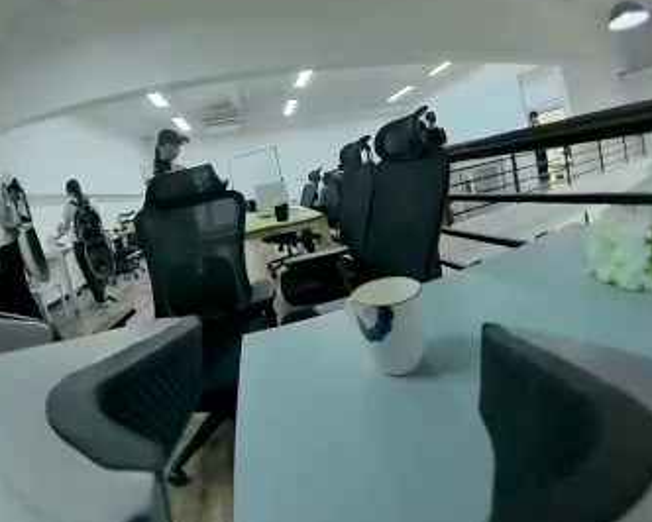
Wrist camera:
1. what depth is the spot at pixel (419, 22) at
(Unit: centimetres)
257.1
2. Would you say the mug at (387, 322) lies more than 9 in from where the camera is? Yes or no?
yes
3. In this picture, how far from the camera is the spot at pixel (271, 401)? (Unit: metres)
0.329
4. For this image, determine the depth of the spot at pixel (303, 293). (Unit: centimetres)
139.7
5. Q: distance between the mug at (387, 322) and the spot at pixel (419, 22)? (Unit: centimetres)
370.0
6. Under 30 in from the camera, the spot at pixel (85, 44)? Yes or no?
no
